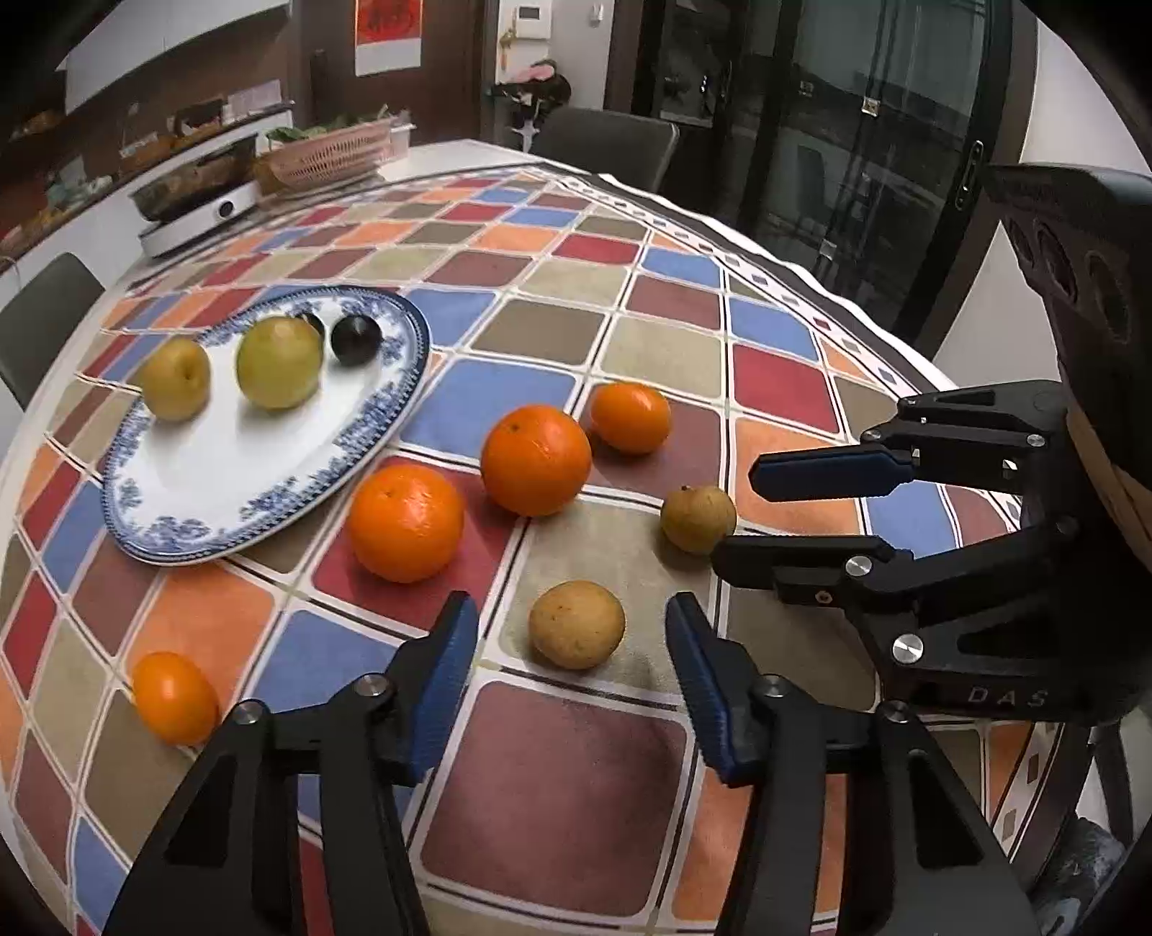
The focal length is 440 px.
[request] If the goal is to get the blue-and-white plate seen at [198, 489] farther from the photo's vertical midline, should I tap its right or left side?
[reply] Right
[request] Tapping the blue-and-white plate seen at [198, 489] on its left edge sends it which way, toward the centre or away from the centre of the image?
[reply] Toward the centre
